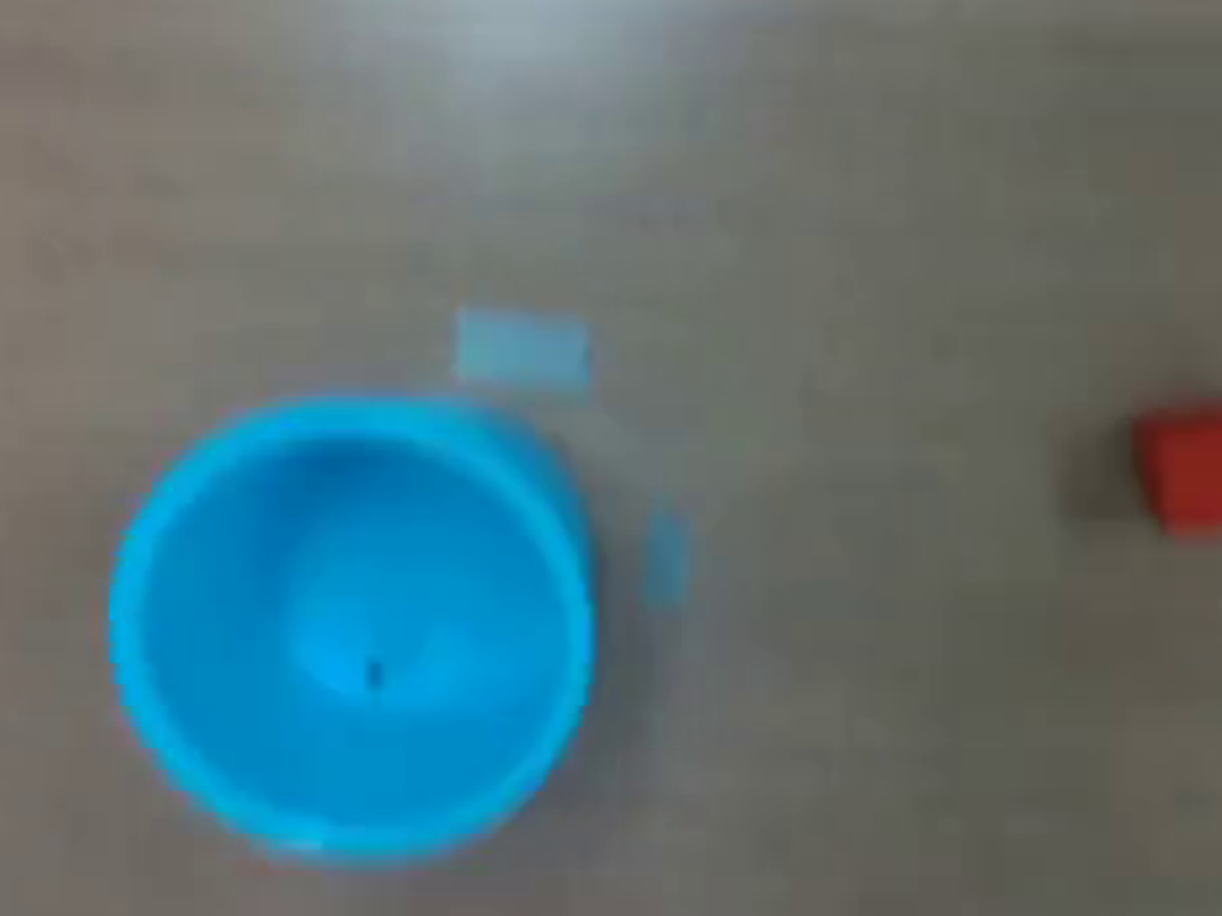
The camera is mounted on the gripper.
width (the light blue plastic cup-shaped tub): 3.9 inches.
